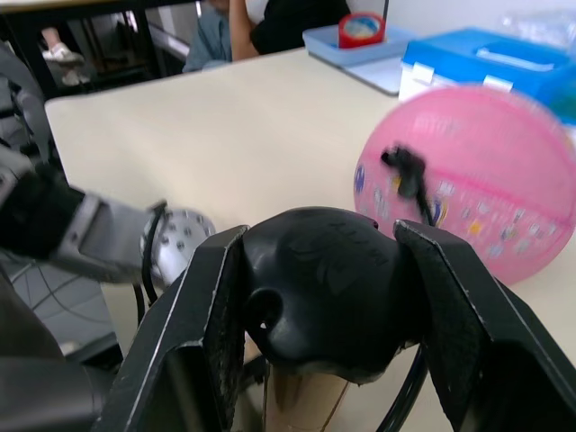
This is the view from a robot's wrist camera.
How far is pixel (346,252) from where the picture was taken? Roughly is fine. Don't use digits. Eight centimetres
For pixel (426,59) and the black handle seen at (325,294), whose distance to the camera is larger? Pixel (426,59)
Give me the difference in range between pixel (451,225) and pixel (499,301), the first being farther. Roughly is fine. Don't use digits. Eighteen centimetres
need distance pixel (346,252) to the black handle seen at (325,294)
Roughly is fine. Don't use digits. One centimetre
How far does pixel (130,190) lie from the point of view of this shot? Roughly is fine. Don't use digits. Forty-four centimetres
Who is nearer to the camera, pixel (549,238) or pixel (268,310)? Pixel (268,310)
